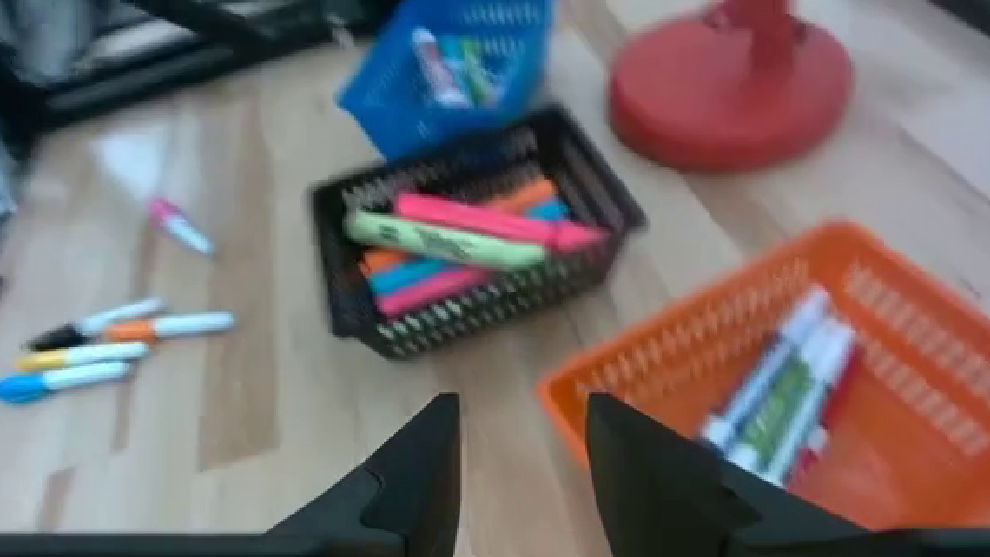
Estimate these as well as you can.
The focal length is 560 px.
Distance from the claw tips to the black tray @ x=468, y=245 is estimated at 194 millimetres.
The orange tray @ x=815, y=382 sits 175 millimetres from the gripper's fingertips.
